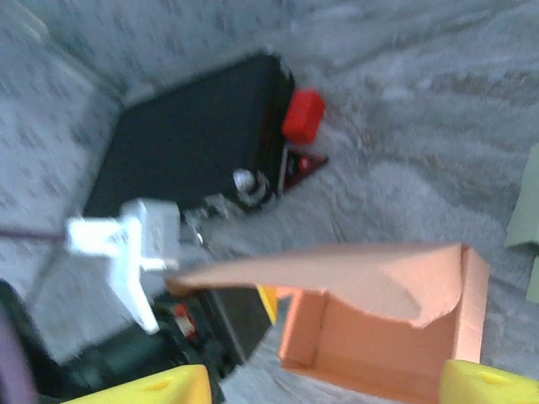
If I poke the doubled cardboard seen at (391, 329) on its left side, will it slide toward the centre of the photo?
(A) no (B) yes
A

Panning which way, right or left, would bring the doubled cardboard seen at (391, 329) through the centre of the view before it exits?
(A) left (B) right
B

